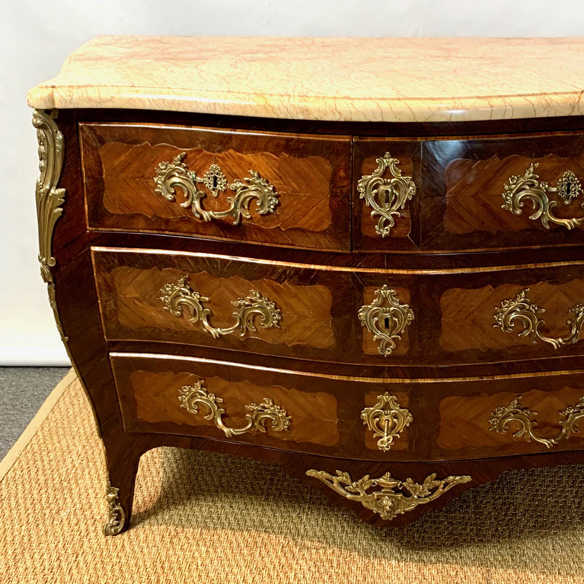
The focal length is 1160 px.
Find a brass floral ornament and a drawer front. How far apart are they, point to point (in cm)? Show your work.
Brass floral ornament: at (47, 186), depth ≈ 197.8 cm
Drawer front: at (397, 309), depth ≈ 198.9 cm
Difference in the image plane ≈ 63.5 cm
Depth difference = 198.9 − 197.8 = 1.1 cm
Straight-line distance = √(difference in the image plane² + depth difference²) = √(63.5² + 1.1²) = 63.5 cm
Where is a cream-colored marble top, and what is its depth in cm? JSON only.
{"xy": [400, 75], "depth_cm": 197.4}
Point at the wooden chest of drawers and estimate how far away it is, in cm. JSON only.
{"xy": [401, 260], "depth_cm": 195.8}
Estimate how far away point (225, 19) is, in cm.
248.1
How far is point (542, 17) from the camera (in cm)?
246.1
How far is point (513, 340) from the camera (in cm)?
203.7
